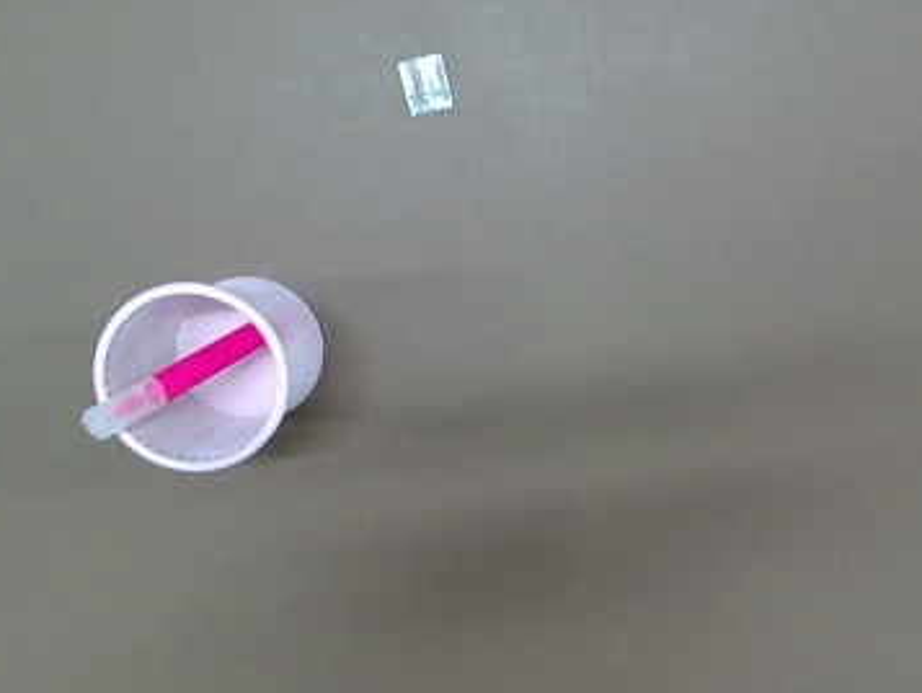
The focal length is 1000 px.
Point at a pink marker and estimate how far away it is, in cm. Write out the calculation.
Location: (130, 407)
Opposite edges: (88, 430), (257, 330)
Size in the image = sqrt((257 - 88)^2 + (430 - 330)^2) = 196 px
Real size: about 9.5 cm
Distance = focal length * real size / size in the image = 1000 * 9.5 / 196 = 48.5 cm
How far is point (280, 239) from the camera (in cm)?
55.5
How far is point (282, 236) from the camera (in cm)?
55.5
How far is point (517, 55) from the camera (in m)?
0.545
